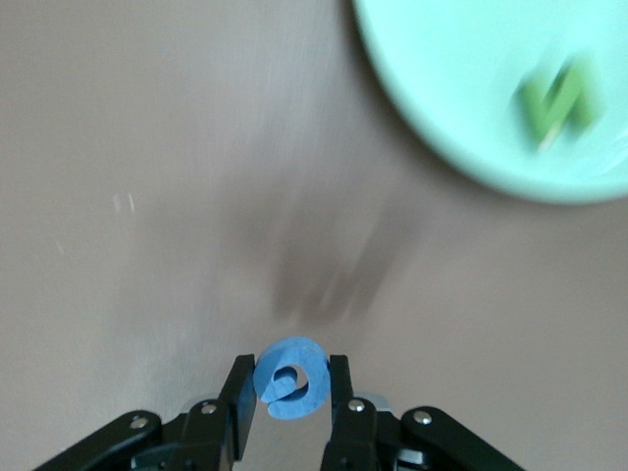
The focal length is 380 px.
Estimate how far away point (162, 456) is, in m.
0.103
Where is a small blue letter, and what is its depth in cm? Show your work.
Position in the image: (287, 379)
Edge pixels: (275, 343), (310, 413)
Apparent span = √((310 − 275)² + (413 − 343)²) = 78 px
Physical span ≈ 3.1 cm
Depth = focal length × physical span ÷ apparent span = 380 × 3.1 ÷ 78 = 15.1 cm
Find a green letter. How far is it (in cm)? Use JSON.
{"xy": [557, 101], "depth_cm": 17.1}
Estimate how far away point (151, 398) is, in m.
0.196
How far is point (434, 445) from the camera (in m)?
0.096
